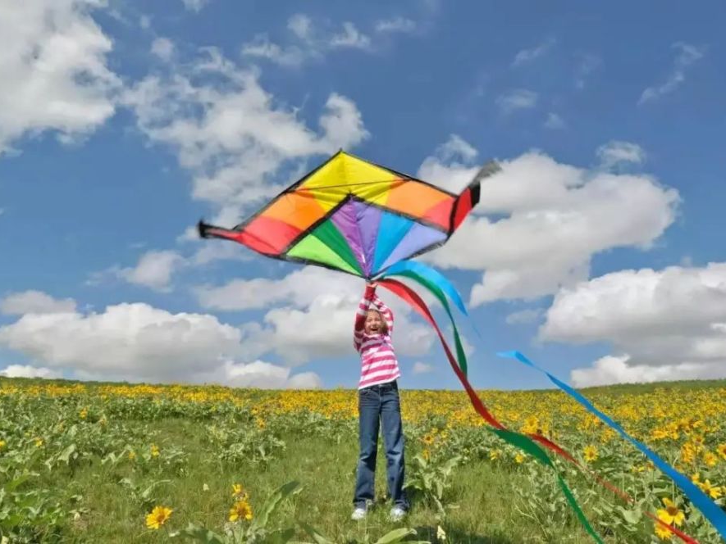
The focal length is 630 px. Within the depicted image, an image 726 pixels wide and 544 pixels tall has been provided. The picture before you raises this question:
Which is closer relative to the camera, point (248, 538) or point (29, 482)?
point (248, 538)

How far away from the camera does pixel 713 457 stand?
701 centimetres

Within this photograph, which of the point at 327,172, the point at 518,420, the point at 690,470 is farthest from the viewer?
the point at 518,420

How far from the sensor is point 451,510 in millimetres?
6380

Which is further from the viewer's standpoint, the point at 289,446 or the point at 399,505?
the point at 289,446

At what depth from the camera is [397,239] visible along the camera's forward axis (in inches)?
205

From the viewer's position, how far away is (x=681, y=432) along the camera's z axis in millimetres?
11211

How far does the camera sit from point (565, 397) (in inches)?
989

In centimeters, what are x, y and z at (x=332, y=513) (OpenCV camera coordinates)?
(-31, 245, 643)

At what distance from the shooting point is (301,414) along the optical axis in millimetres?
15287

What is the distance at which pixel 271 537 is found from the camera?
4.01m

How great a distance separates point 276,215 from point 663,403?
18.3m

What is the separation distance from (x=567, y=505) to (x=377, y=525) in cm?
175

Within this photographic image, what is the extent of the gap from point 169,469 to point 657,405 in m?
14.6

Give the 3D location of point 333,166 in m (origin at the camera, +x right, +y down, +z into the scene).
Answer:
(-0.24, -0.87, 5.21)

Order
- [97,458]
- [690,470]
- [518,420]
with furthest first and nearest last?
1. [518,420]
2. [97,458]
3. [690,470]

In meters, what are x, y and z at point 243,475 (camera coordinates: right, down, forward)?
(-1.62, 2.75, 8.55)

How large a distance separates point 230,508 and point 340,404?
13.3 meters

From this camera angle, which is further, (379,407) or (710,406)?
(710,406)

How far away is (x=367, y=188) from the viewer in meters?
5.20

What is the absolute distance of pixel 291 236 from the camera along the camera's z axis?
529 centimetres

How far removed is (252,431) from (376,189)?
268 inches

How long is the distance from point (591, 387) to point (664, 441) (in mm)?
24504
